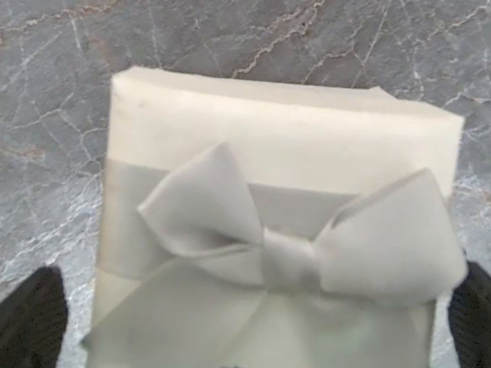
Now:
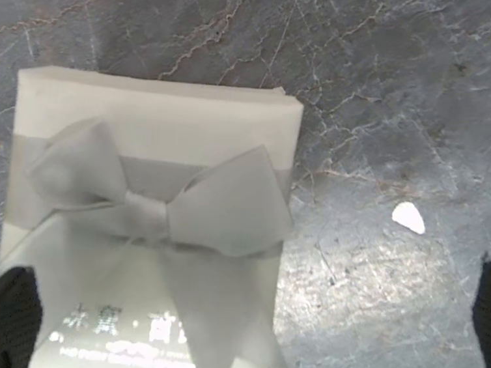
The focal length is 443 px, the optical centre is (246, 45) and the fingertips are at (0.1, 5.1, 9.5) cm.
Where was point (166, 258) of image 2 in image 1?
[309, 309]
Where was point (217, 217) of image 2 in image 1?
[379, 259]
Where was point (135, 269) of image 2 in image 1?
[269, 324]
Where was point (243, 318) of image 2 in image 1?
out of view
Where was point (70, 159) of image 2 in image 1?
[193, 192]
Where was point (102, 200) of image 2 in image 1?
[234, 242]
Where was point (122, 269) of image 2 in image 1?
[255, 324]
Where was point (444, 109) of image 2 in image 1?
out of view
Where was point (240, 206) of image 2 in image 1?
[408, 244]
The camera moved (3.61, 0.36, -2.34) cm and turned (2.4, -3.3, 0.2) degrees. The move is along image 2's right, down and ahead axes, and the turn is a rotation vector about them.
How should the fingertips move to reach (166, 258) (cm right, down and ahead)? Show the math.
Same point in image 1: (309, 309)
Lens distortion: small
Corrected for the turn = (309, 309) rotated by (-2.4, 3.3, -0.2) degrees = (338, 337)
Disparity in x = 338 - 166 = 172 px
Pixels from centre = 338 - 246 = 92 px
Depth = (focal length * move right - pixels from centre * move ahead) / disparity = (443 * 3.61 - 92 * (-2.34)) / 172 = (1599.23 - (-215.28)) / 172 = 1814.51 / 172 = 10.5 cm
Right of the camera ~ -1.9 cm
Down from the camera ~ 4.8 cm
Offset = (right, down, depth) - fingertips = (-1.9, 4.8, 10.5) - (0.1, 5.1, 9.5) = (-2.0, -0.3, 1.0) cm
Between the fingers? maybe
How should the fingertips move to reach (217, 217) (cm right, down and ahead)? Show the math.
Same point in image 1: (379, 259)
Lens distortion: small
Corrected for the turn = (379, 259) rotated by (-2.4, 3.3, -0.2) degrees = (411, 286)
Disparity in x = 411 - 217 = 194 px
Pixels from centre = 411 - 246 = 165 px
Depth = (focal length * move right - pixels from centre * move ahead) / disparity = (443 * 3.61 - 165 * (-2.34)) / 194 = (1599.23 - (-386.1)) / 194 = 1985.33 / 194 = 10.2 cm
Right of the camera ~ -0.7 cm
Down from the camera ~ 3.7 cm
Offset = (right, down, depth) - fingertips = (-0.7, 3.7, 10.2) - (0.1, 5.1, 9.5) = (-0.8, -1.4, 0.7) cm
Between the fingers? maybe
